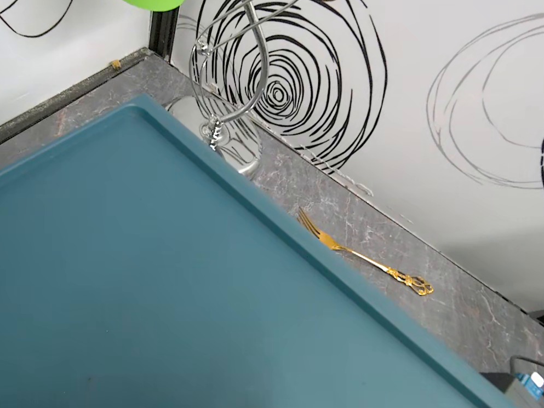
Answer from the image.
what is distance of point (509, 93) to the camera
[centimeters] 47.9 cm
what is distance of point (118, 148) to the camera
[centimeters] 15.3 cm
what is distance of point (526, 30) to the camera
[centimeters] 44.2 cm
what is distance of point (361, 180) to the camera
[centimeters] 61.8 cm
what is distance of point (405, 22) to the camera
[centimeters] 48.3 cm
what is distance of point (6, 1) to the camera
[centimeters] 36.1 cm
